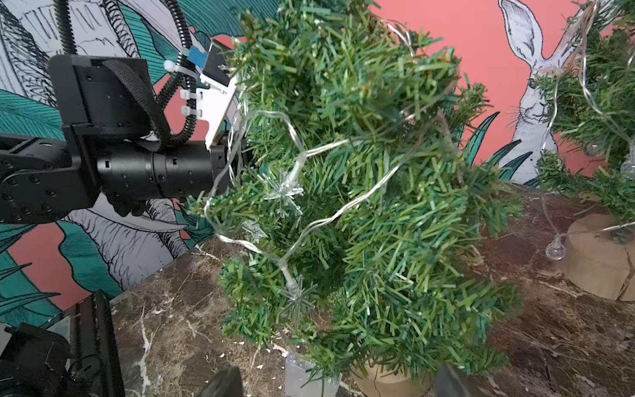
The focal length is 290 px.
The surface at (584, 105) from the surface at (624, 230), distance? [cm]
roughly 19.0 cm
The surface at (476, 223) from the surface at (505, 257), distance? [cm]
roughly 33.5 cm
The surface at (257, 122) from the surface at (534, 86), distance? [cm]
roughly 51.9 cm
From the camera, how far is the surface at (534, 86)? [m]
roughly 0.482 m
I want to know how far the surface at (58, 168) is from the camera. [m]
roughly 0.253 m
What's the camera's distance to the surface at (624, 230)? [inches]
roughly 12.3 in
